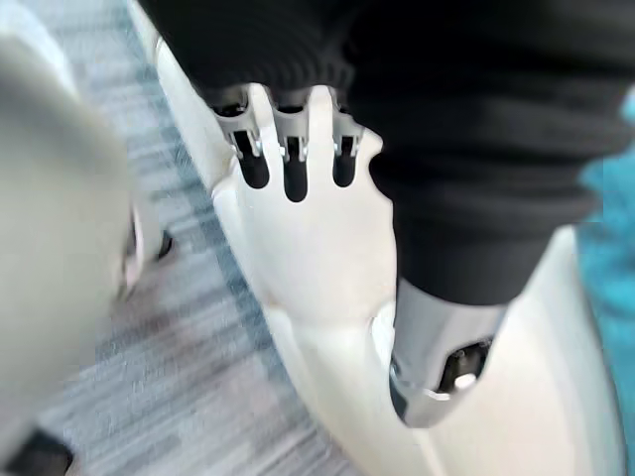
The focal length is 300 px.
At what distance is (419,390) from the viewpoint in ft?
0.268

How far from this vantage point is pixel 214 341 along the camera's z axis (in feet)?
1.899

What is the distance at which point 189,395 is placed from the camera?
0.546m

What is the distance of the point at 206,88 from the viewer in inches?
3.22

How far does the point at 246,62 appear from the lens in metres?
0.070

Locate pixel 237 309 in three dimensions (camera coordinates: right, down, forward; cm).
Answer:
(-18.0, 12.9, 60.5)

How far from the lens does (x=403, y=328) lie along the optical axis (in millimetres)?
77

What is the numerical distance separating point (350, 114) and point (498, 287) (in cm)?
4.7

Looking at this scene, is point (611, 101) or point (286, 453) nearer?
point (611, 101)

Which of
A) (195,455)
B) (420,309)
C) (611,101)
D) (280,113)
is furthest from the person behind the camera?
(195,455)

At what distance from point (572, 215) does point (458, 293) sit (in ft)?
0.080

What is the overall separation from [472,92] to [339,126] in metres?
0.090

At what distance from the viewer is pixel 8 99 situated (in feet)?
0.419

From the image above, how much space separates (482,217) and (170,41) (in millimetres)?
77

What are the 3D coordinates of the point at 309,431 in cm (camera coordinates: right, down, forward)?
(-3.8, 39.4, 63.5)

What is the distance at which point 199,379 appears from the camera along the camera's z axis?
1.829ft

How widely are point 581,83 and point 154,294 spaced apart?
62.4 cm

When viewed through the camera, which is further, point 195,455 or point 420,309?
point 195,455

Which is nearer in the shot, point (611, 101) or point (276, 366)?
point (611, 101)

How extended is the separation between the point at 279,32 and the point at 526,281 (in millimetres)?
71

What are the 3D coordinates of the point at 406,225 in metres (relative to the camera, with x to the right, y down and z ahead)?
(0.017, -0.004, 0.064)

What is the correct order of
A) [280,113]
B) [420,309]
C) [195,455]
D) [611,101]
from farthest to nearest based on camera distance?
1. [195,455]
2. [280,113]
3. [420,309]
4. [611,101]

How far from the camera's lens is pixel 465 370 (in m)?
0.076
